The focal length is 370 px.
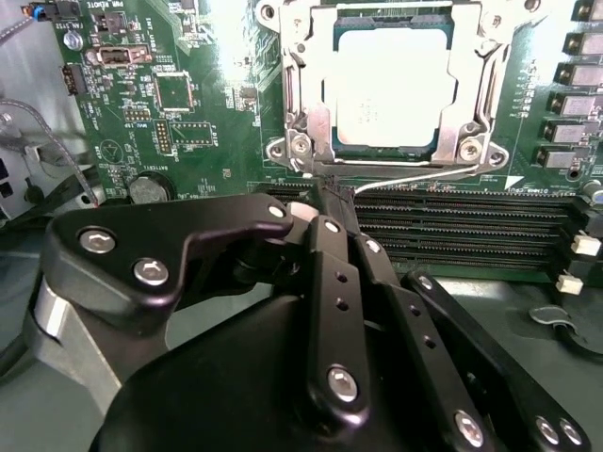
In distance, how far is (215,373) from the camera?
0.207 ft

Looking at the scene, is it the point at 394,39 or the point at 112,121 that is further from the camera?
the point at 112,121

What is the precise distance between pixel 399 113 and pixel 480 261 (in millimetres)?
82

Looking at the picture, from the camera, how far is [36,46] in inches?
6.98

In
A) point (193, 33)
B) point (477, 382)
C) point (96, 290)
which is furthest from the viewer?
point (193, 33)

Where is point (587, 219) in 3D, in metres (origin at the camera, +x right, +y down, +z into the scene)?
(0.111, -0.002, 0.143)

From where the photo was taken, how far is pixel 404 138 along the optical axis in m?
0.15

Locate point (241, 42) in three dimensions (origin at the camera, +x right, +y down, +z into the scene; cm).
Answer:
(-2.4, -7.3, 14.9)

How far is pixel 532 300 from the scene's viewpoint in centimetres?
17.7

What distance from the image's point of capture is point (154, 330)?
0.07 m

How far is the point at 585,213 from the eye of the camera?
144 millimetres

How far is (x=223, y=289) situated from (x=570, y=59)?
14.5cm

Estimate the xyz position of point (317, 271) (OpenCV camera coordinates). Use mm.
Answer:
(4, 12, 92)

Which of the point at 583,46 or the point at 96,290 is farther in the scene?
the point at 583,46

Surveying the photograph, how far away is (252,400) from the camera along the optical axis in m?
0.06

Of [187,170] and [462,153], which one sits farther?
[187,170]

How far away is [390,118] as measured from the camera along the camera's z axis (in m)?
0.15

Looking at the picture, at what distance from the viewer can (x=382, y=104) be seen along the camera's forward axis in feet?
0.47

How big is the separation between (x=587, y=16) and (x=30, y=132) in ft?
0.84

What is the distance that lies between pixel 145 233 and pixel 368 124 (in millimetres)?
101

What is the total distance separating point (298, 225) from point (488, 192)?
94mm

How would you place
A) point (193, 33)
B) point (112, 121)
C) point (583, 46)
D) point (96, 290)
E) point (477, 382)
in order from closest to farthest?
point (96, 290)
point (477, 382)
point (583, 46)
point (193, 33)
point (112, 121)

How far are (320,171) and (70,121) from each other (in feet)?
0.45
